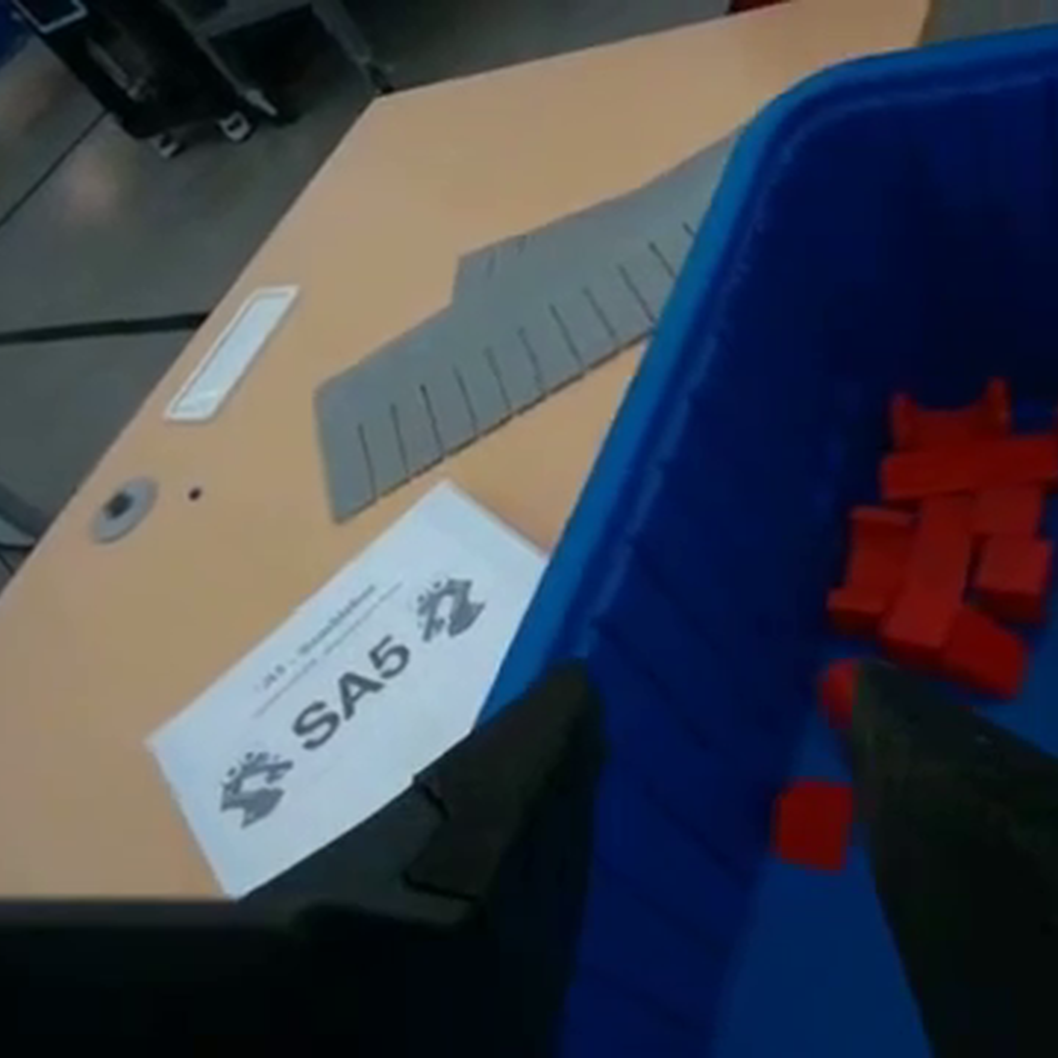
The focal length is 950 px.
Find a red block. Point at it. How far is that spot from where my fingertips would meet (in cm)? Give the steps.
Where the fingertips would meet: pixel (735, 703), depth: about 11.0 cm
Red block: pixel (812, 803), depth: about 43.4 cm
Forward = object depth - fingertip depth = 43.4 - 11.0 = 32.4 cm
Right of the fingertips: about 6.5 cm
Down from the fingertips: about 10.3 cm
Straight-line distance = sqrt(forward^2 + right^2 + down^2) = sqrt(32.4^2 + 6.5^2 + 10.3^2) = 34.6 cm
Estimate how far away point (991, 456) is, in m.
0.476
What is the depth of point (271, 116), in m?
3.525
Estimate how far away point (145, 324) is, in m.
2.999
